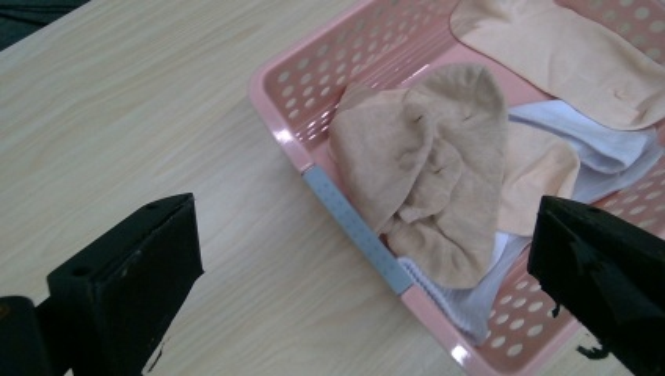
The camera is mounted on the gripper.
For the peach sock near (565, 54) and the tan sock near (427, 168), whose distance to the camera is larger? The peach sock.
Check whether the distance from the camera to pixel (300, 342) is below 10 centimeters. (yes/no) No.
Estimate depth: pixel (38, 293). Approx. 24.7 centimeters.
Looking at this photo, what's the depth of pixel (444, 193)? Approx. 24.2 centimeters.
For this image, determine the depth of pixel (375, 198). Approx. 22.3 centimeters.
